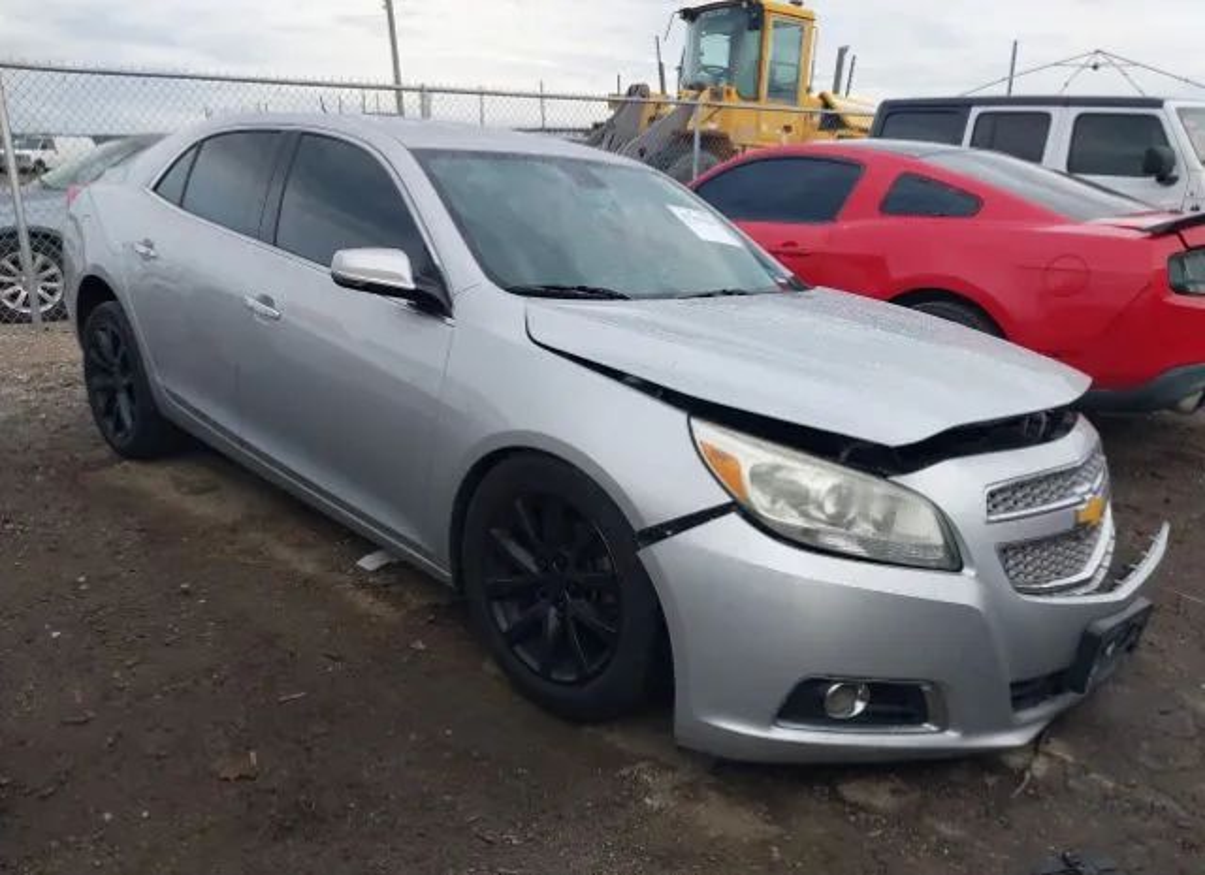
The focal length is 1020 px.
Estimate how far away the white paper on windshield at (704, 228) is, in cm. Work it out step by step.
Opposite edges: (675, 205), (736, 247)
Real span: about 27.3 cm
Apparent span = sqrt((736 - 675)^2 + (247 - 205)^2) = 74 px
Distance = focal length * real span / apparent span = 1020 * 27.3 / 74 = 376.3 cm
